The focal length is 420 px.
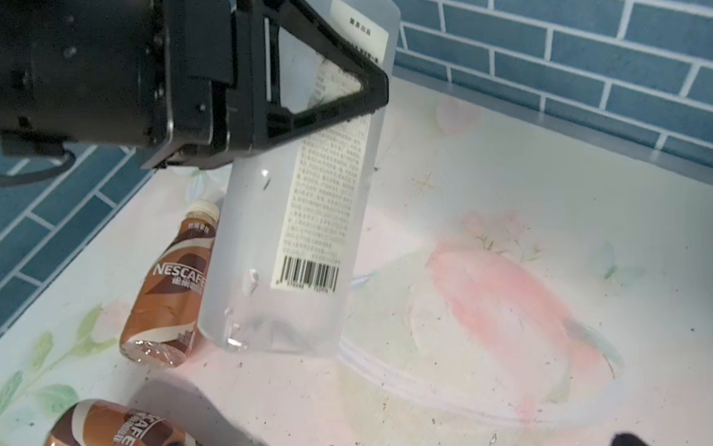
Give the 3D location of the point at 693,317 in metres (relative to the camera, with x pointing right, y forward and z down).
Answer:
(0.274, 0.320, 0.071)

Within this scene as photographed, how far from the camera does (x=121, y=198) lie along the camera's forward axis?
24.24 inches

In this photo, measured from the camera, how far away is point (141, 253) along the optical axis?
0.519 metres

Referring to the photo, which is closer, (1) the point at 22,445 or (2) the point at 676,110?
(2) the point at 676,110

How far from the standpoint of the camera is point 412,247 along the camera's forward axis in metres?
0.421

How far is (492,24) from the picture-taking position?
0.420 metres

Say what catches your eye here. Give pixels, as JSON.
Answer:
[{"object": "clear bottle", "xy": [297, 216]}]

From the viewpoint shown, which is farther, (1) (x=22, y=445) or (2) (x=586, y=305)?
(1) (x=22, y=445)

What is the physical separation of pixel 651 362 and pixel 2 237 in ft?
2.240

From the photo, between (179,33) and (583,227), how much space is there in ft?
1.205

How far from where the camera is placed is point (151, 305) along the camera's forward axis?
396 millimetres

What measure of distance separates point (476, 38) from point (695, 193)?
25.9cm

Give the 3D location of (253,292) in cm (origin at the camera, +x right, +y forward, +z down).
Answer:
(-4.3, 18.8, 2.8)

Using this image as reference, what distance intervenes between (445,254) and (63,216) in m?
0.488

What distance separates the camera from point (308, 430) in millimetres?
368

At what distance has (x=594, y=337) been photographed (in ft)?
1.098

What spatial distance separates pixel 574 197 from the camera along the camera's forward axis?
396 mm

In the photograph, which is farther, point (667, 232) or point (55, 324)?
point (55, 324)
